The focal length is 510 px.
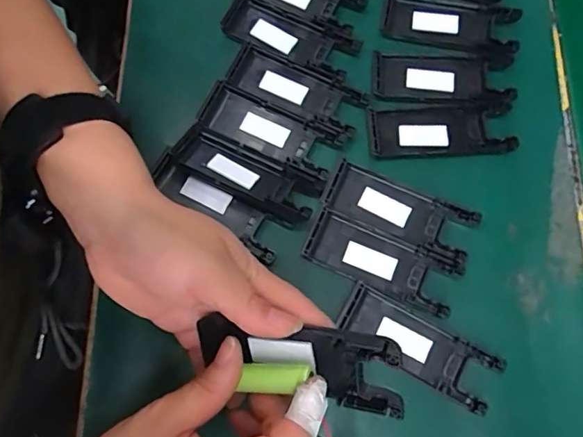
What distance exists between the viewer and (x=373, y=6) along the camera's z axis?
16.10 inches

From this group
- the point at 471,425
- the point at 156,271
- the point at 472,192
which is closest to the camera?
the point at 156,271

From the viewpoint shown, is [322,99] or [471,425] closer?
[471,425]

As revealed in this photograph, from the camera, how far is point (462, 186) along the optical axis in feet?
1.206

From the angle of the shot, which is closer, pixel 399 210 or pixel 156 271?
pixel 156 271

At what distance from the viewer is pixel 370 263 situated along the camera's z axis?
14.04 inches

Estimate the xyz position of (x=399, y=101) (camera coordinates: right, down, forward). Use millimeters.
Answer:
(81, -88, 390)

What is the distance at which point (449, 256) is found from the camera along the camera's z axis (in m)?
0.352

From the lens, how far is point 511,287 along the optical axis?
355 mm

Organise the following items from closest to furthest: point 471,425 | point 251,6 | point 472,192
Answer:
point 471,425
point 472,192
point 251,6

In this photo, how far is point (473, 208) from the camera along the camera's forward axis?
0.363 meters

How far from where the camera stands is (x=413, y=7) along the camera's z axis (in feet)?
1.348

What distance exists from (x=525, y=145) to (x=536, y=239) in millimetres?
69

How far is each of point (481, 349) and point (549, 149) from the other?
162 millimetres

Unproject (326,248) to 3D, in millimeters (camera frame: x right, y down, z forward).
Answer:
(24, 21, 357)

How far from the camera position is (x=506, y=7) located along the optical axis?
0.403 m

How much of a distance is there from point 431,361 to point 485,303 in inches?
2.11

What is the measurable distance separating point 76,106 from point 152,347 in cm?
16.6

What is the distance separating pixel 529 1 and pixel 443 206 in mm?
192

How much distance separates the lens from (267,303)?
0.825 feet

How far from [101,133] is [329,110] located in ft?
0.579

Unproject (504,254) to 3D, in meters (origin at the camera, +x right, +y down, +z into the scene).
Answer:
(0.145, 0.025, 0.359)
